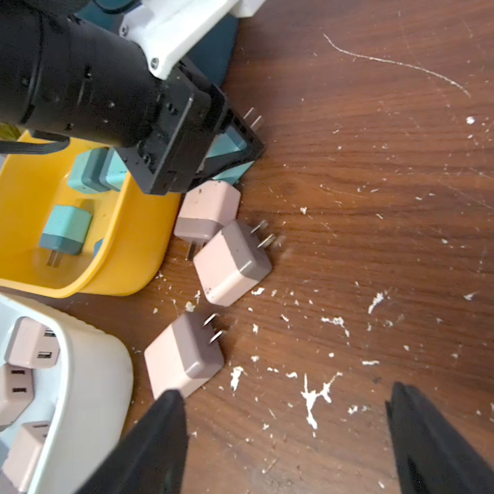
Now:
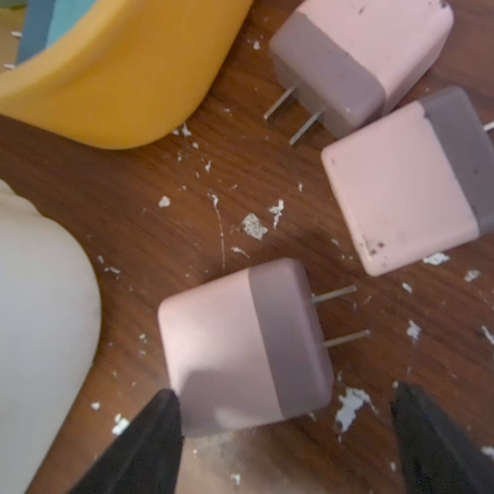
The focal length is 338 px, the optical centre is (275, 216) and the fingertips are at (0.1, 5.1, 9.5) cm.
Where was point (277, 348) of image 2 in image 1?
[183, 353]
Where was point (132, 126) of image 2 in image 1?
[129, 282]
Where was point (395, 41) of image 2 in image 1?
[209, 209]
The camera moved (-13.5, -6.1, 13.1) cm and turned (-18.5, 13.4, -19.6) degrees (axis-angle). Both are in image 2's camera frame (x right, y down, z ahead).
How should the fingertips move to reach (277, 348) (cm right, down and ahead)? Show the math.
Same point in image 1: (183, 353)
Lens distortion: small
With the camera's turn undone = (183, 353) rotated by (18.5, -13.4, 19.6) degrees = (75, 193)
Shift in x = 75 − 277 = -202 px
Pixels from centre = 75 − 275 = -200 px
Depth = (focal length × move right − pixels from centre × move ahead) ÷ shift = (338 × (-13.5) − (-200) × 13.1) ÷ (-202) = (-4563 − (-2620)) ÷ (-202) = -1943 ÷ (-202) = 9.6 cm
Right of the camera ≈ 0.1 cm
Down from the camera ≈ 3.5 cm
From the fingertips = (right, down, depth) − fingertips = (0.1, 3.5, 9.6) − (0.1, 5.1, 9.5) = (0.0, -1.6, 0.1) cm
Is that point where the fingertips would close? maybe
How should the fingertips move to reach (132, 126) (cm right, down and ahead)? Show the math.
Same point in image 1: (129, 282)
Lens distortion: small
With the camera's turn undone = (129, 282) rotated by (18.5, -13.4, 19.6) degrees = (24, 98)
Shift in x = 24 − 132 = -108 px
Pixels from centre = 24 − 275 = -251 px
Depth = (focal length × move right − pixels from centre × move ahead) ÷ shift = (338 × (-13.5) − (-251) × 13.1) ÷ (-108) = (-4563 − (-3288.1)) ÷ (-108) = -1274.9 ÷ (-108) = 11.8 cm
Right of the camera ≈ -5.0 cm
Down from the camera ≈ -2.9 cm
From the fingertips = (right, down, depth) − fingertips = (-5.0, -2.9, 11.8) − (0.1, 5.1, 9.5) = (-5.1, -8.0, 2.3) cm
Is that point where the fingertips would close? no
